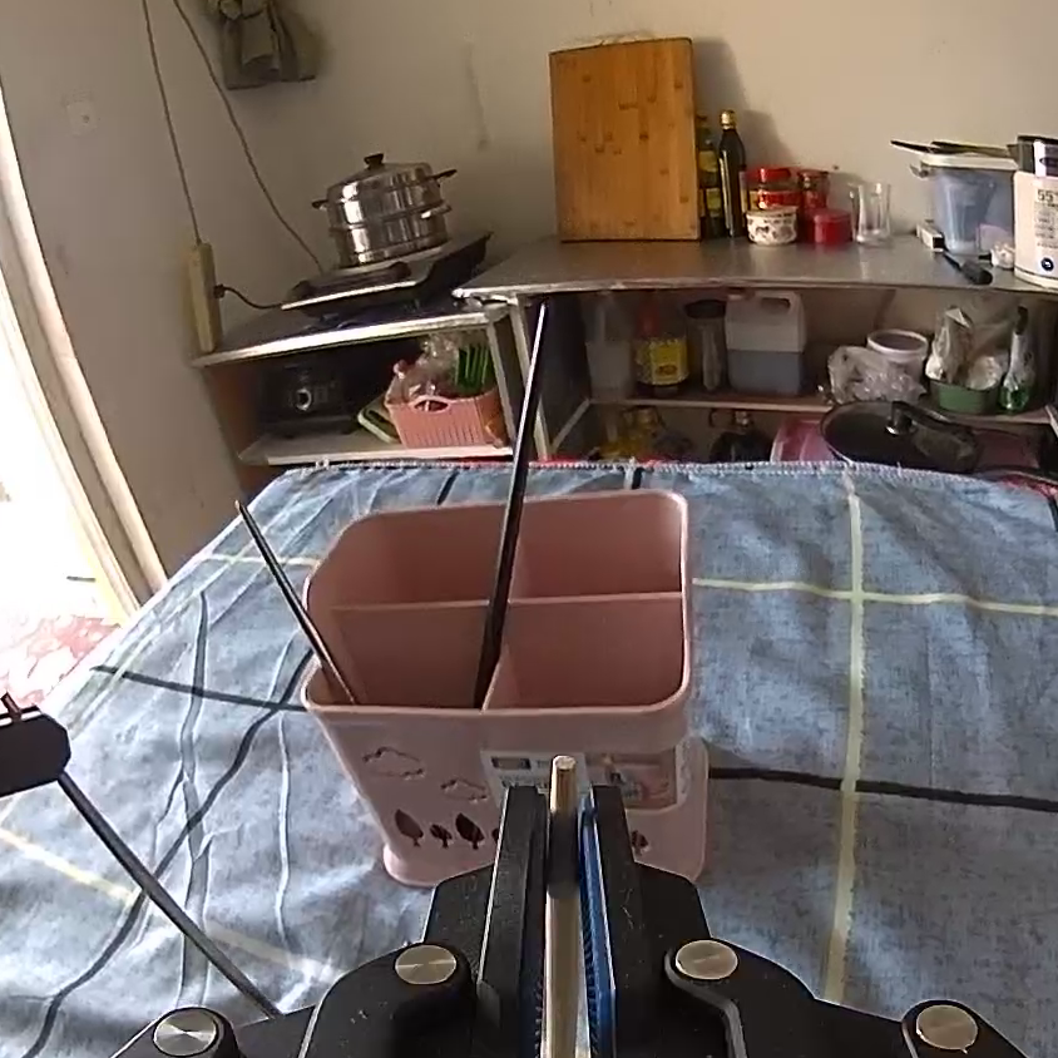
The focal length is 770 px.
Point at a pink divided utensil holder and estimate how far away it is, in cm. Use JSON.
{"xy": [510, 680], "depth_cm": 30.1}
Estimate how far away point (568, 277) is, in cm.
122.2
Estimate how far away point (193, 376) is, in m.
1.481
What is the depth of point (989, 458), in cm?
125.7
